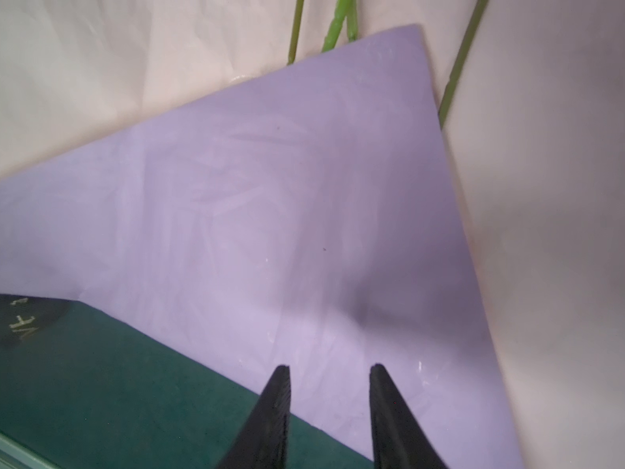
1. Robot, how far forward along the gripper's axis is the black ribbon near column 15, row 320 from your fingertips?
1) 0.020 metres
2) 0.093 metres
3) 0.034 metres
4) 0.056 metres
4
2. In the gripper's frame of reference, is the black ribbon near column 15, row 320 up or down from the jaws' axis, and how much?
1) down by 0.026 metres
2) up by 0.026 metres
1
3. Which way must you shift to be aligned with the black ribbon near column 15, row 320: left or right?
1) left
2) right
1
